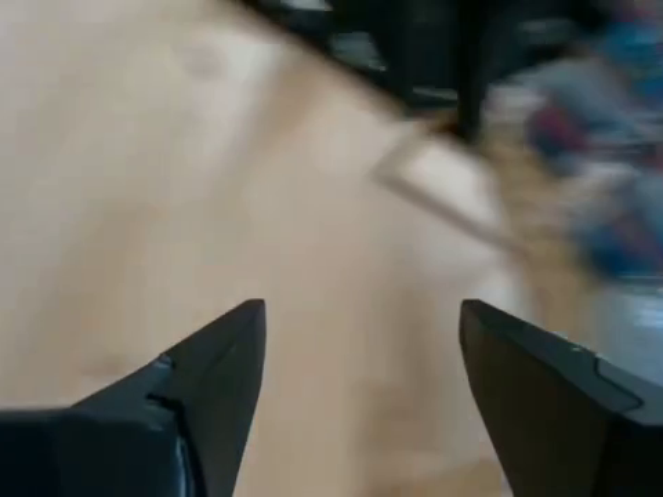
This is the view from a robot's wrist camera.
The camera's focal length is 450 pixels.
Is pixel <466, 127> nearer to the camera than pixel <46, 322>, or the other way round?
Pixel <466, 127>, I think.
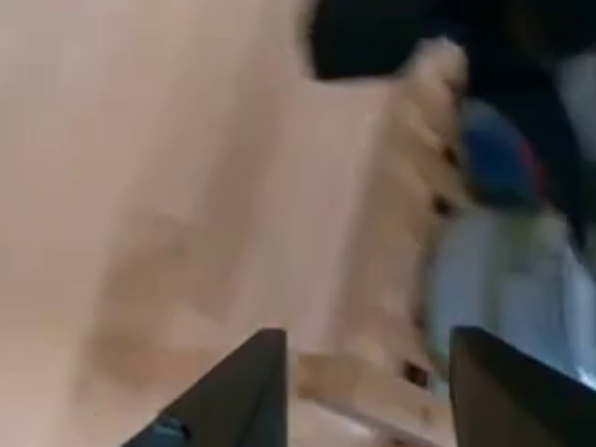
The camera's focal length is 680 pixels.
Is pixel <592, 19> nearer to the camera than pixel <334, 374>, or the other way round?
Pixel <592, 19>, I think.
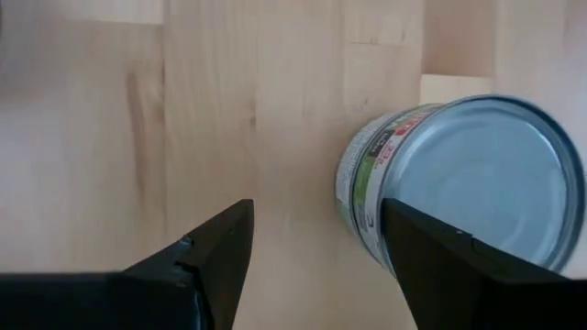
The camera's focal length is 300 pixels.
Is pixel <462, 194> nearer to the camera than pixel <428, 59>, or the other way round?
Pixel <462, 194>, I think.
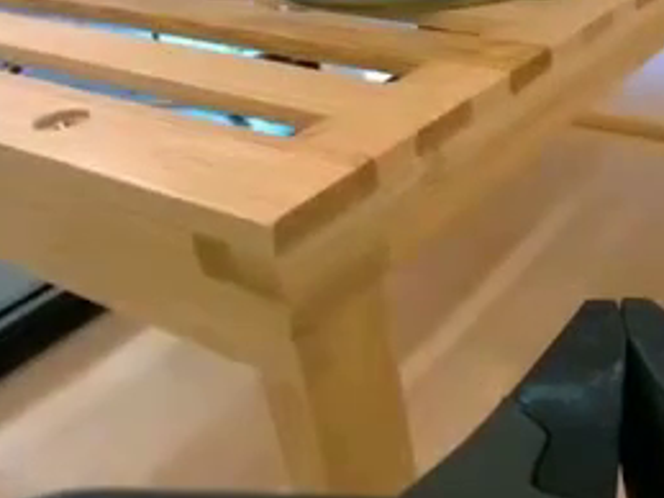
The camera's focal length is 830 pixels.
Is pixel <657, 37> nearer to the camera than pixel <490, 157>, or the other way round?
Pixel <490, 157>, I think.
